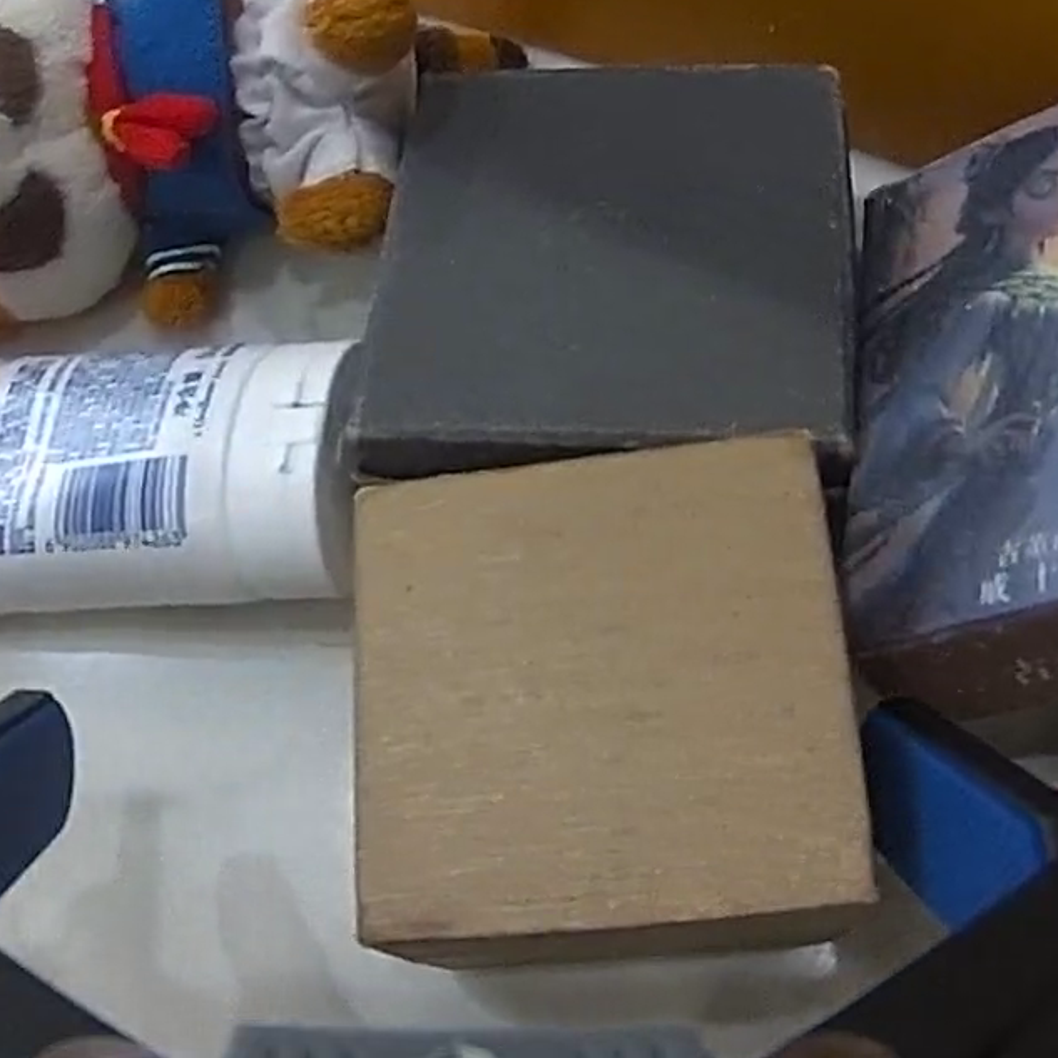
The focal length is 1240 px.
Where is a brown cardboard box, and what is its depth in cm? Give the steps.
Location: (605, 689)
Edge pixels: (357, 727), (848, 685)
Size in pixels = √((848 - 357)² + (727 - 685)²) = 493 px
Physical size ≈ 4.5 cm
Distance = focal length · physical size / size in pixels = 1240 · 4.5 / 493 = 11.3 cm
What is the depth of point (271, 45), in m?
0.17
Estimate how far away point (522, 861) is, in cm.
10.3
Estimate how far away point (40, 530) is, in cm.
17.8
